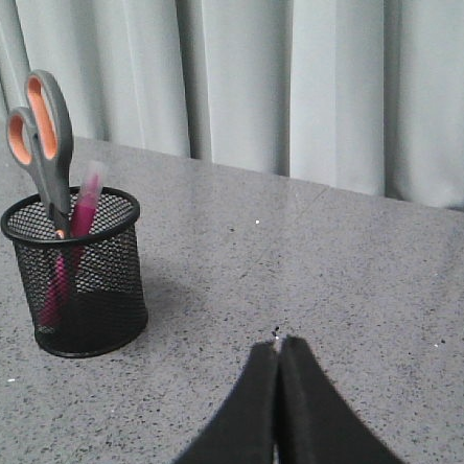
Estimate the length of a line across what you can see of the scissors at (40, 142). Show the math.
Actual span ≈ 9.3 cm
Endpoints: (36, 70), (44, 207)
Apparent span = √((44 - 36)² + (207 - 70)²) = 137 px
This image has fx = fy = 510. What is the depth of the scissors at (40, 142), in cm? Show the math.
Depth = focal length × actual span / apparent span = 510 × 9.3 / 137 = 34.6 cm
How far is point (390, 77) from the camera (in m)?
0.612
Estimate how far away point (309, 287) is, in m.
0.450
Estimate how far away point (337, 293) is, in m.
0.444
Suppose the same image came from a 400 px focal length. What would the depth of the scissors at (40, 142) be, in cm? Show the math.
Depth = focal length × actual span / apparent span = 400 × 9.3 / 137 = 27.2 cm
